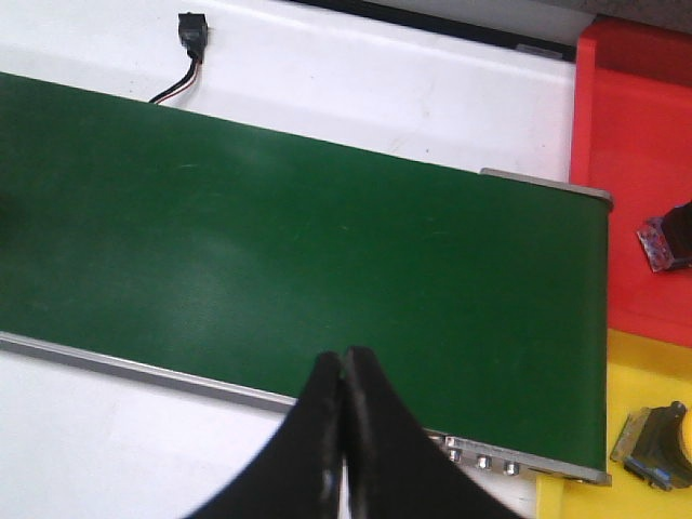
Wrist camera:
* **gripper-frame up/down to the red tray at pixel [633, 105]:** 0.03 m up
* **jaw tip to the yellow tray at pixel [650, 372] distance:** 0.29 m
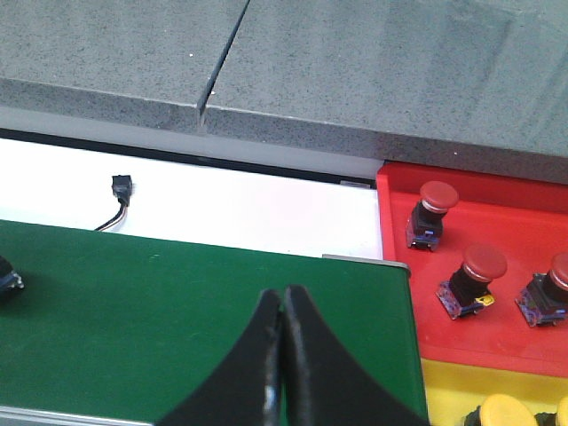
* **gripper-frame up/down to the yellow tray at pixel [456, 386]:** 0.21 m down
* **jaw tip to the green conveyor belt at pixel [121, 321] distance:** 0.25 m
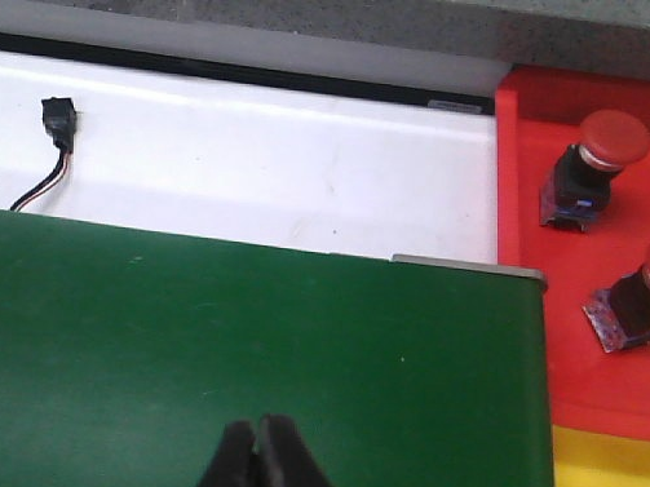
* **gripper-frame up/down to the round red-capped push button at pixel [617, 138]:** 0.03 m up
* **jaw tip to the red plastic tray at pixel [617, 393] distance:** 0.32 m
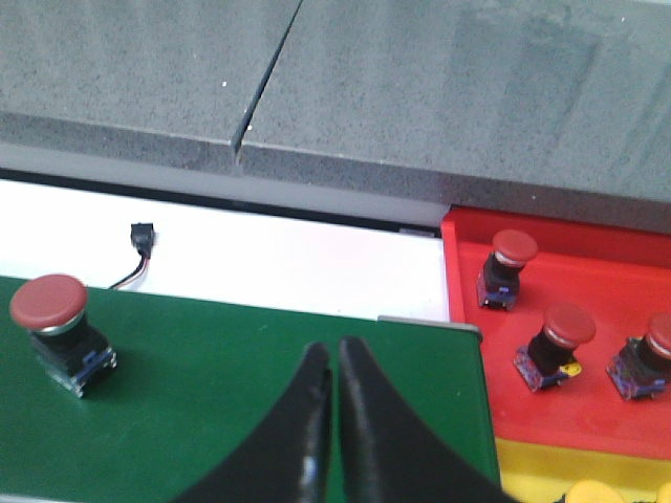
* **jaw tip to the round red-capped push button at pixel [47, 301] distance:** 0.22 m
